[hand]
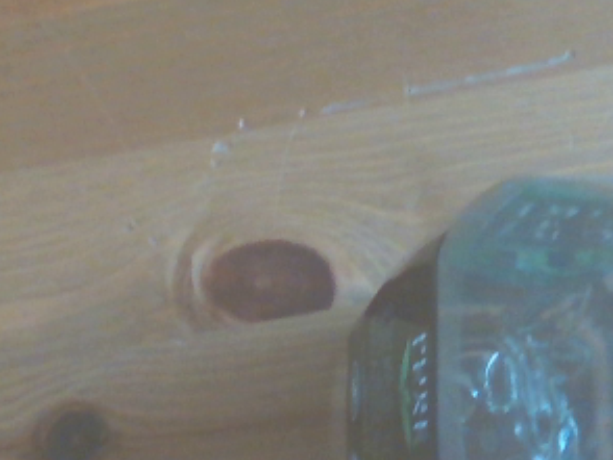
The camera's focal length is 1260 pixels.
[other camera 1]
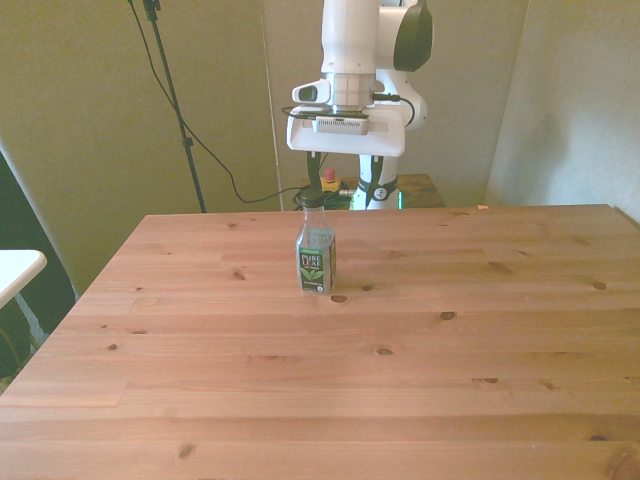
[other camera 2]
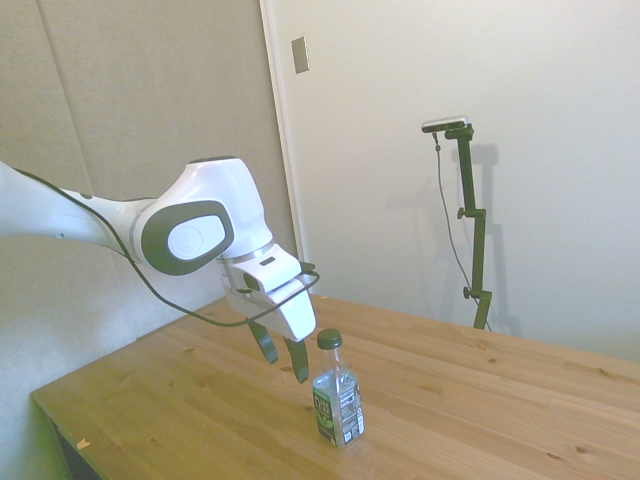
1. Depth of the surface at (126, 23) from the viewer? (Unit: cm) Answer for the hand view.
roughly 31.2 centimetres
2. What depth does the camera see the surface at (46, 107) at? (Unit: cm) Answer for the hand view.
roughly 30.4 centimetres
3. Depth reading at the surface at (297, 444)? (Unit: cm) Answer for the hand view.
roughly 29.0 centimetres
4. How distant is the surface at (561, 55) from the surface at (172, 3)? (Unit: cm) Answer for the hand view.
roughly 9.8 centimetres
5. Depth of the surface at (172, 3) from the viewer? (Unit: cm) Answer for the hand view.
roughly 31.4 centimetres
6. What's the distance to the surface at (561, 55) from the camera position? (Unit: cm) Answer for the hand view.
roughly 32.1 centimetres
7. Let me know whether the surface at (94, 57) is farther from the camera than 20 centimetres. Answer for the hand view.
yes
